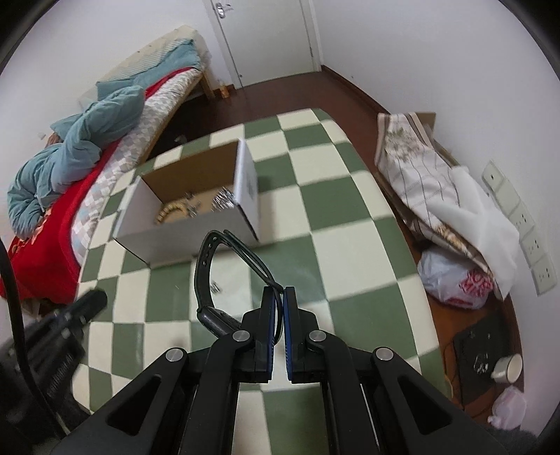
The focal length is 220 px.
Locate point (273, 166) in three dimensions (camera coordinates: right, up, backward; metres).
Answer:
(-0.008, 0.112, -0.325)

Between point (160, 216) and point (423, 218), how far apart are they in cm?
61.8

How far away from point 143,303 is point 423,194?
69.8 centimetres

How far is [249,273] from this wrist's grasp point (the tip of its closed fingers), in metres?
0.113

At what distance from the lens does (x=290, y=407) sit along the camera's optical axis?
0.506 feet

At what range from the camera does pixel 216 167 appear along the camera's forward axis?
0.294 metres

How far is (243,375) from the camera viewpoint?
6.0 cm

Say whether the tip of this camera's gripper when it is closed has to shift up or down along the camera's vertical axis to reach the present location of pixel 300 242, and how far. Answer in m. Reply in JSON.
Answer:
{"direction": "up", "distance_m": 0.031}

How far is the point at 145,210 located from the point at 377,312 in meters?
0.339

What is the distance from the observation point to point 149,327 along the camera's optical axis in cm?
22.3

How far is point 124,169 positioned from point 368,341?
75.7 centimetres

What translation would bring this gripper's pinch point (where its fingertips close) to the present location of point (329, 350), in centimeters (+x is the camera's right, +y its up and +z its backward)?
(1.6, -0.1, 6.5)

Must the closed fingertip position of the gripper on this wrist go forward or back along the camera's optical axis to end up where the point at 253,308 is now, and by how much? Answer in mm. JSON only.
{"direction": "forward", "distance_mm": 86}

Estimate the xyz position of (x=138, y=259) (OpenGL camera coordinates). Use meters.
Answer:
(-0.219, -0.034, -0.286)

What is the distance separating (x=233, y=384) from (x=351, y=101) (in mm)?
1717

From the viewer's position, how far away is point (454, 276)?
445 millimetres

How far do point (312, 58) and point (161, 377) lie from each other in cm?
253.1

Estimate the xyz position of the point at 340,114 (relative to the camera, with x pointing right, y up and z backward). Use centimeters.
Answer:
(40.4, 80.8, -121.0)

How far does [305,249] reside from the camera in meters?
0.239

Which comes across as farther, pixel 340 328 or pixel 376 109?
pixel 376 109

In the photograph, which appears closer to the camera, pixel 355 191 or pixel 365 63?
pixel 355 191

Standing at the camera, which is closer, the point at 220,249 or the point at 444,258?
the point at 220,249

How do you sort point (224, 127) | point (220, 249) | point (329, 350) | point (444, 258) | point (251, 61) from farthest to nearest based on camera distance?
point (251, 61)
point (224, 127)
point (444, 258)
point (220, 249)
point (329, 350)

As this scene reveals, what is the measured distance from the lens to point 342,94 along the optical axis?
137.9cm

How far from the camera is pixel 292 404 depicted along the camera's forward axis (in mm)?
156

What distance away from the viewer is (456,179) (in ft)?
1.481

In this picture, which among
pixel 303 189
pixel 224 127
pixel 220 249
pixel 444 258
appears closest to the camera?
pixel 220 249
